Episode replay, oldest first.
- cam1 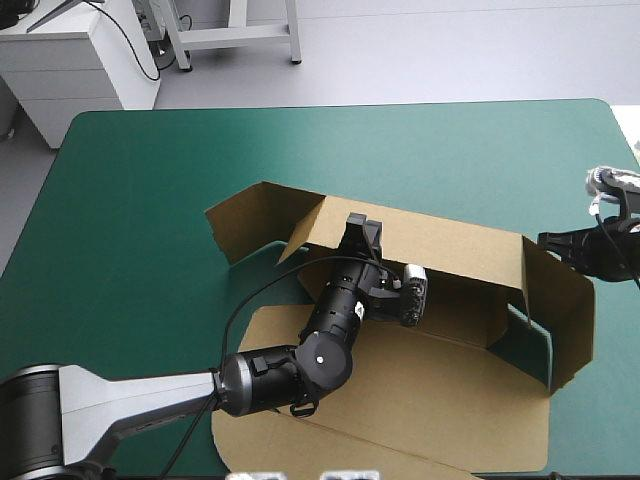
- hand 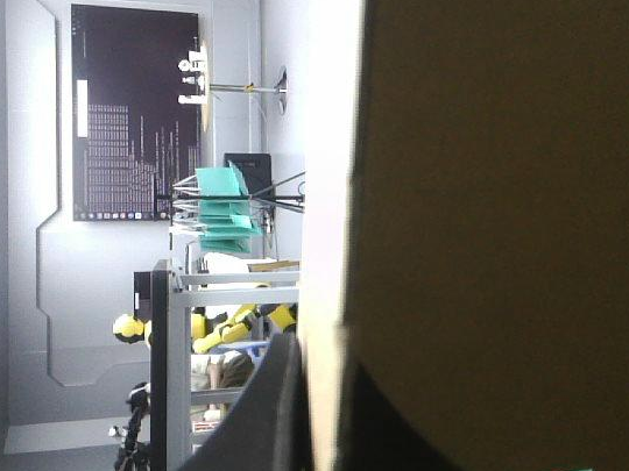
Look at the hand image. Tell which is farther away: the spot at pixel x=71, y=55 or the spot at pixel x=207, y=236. spot at pixel x=71, y=55
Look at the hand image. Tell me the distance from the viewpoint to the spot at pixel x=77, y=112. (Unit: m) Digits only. 5.72
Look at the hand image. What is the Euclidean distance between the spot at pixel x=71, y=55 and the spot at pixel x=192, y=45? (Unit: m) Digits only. 1.20
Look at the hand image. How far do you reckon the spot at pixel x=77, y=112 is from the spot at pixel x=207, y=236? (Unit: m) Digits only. 2.28
